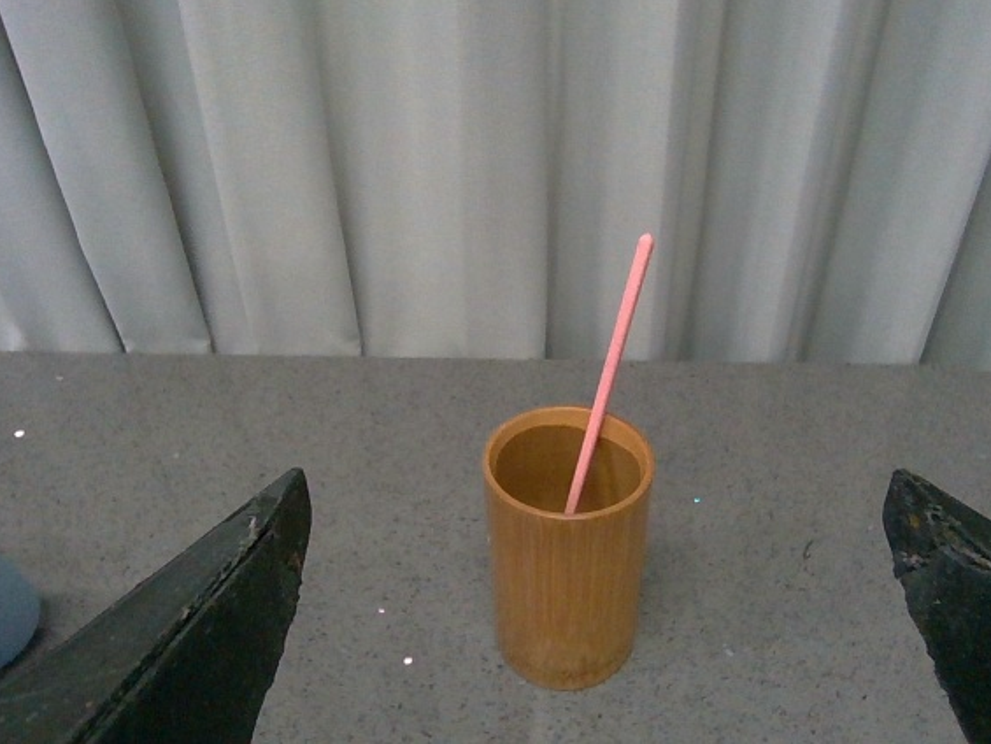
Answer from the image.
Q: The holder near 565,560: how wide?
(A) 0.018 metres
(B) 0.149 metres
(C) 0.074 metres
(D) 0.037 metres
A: (C)
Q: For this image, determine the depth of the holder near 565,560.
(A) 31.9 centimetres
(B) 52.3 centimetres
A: (A)
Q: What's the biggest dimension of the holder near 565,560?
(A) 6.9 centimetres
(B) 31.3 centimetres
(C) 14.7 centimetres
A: (C)
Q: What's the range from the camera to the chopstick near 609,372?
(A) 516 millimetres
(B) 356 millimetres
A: (B)
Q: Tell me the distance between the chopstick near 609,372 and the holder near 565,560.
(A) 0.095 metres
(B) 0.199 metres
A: (A)
